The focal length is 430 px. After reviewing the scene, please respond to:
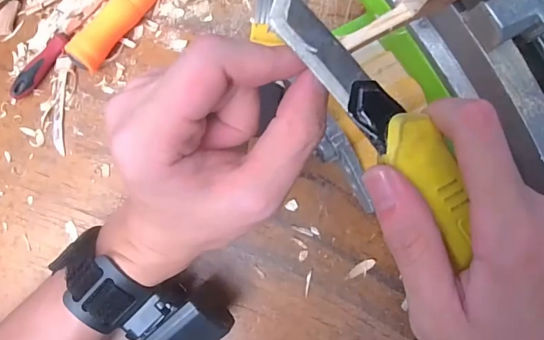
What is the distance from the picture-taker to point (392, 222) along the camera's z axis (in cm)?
14.2

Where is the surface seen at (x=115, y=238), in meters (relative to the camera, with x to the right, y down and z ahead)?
(-0.077, 0.032, 0.197)

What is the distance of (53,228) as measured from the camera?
10.03 inches

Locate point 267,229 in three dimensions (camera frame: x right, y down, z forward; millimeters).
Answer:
(-3, 37, 262)

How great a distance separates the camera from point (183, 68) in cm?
13.2

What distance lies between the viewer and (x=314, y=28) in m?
0.15

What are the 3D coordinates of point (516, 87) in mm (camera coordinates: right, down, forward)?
(113, -42, 172)

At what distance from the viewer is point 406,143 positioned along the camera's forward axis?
0.14 metres

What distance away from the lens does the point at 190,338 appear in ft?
0.70

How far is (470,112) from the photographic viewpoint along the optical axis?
12.5 cm

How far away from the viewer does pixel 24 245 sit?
25.3 cm

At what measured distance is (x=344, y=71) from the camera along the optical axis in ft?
0.49
